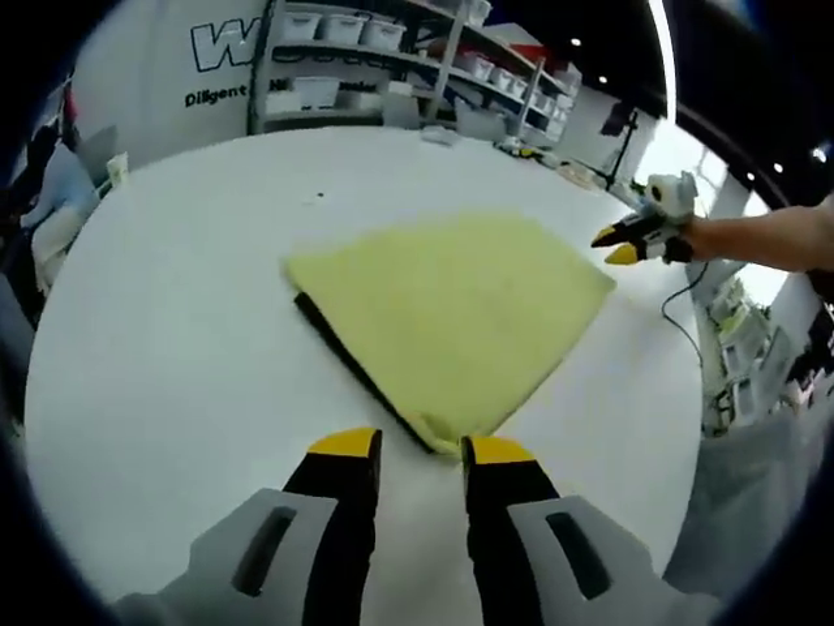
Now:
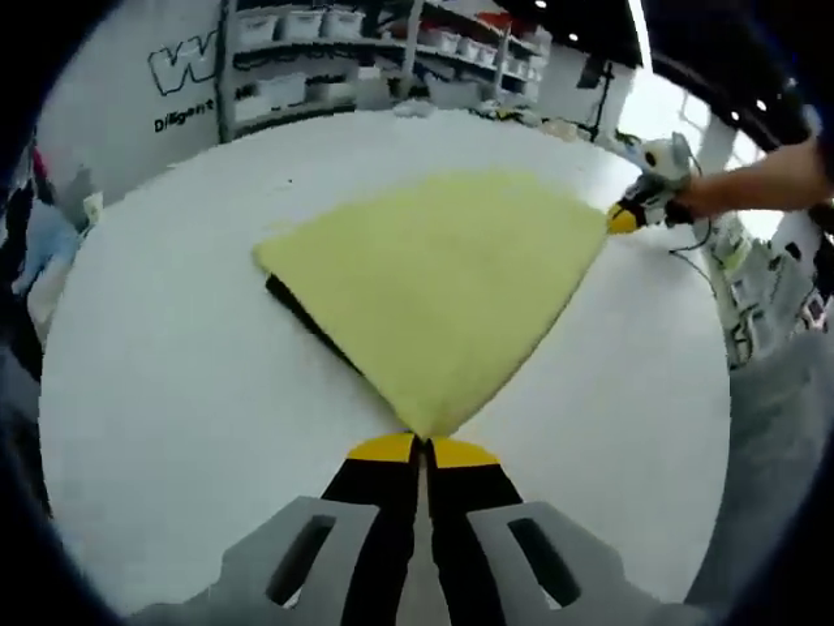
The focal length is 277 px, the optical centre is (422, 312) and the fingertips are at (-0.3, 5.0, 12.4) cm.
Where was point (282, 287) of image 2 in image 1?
[311, 306]
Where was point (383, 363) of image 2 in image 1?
[405, 389]
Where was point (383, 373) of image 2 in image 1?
[403, 399]
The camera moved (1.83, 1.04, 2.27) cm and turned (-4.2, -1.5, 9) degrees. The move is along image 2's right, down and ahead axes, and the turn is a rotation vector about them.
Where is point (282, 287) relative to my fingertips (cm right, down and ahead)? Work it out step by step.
In image 1: (311, 306)
Lens distortion: too large to triangulate
Depth: about 17.8 cm
Right of the camera: about -10.0 cm
Down from the camera: about -1.7 cm
From the fingertips = (right, down, depth) - fingertips = (-10.0, -1.7, 17.8) - (-0.3, 5.0, 12.4) = (-9.7, -6.7, 5.4) cm
Is that point where the fingertips would close? no
